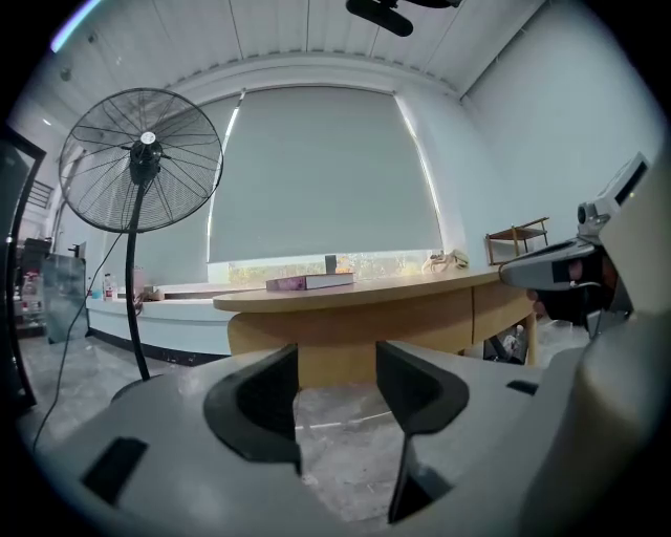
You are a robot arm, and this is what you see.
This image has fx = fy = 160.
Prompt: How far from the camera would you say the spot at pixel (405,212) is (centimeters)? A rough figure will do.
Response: 111 cm

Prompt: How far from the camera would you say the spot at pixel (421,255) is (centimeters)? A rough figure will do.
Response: 124 cm

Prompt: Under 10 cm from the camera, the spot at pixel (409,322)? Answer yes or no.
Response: No

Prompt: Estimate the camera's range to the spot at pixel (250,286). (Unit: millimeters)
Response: 1016 mm

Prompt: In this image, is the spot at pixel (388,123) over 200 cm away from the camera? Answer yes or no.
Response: No

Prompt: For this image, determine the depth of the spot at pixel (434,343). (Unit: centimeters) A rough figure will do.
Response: 20 cm

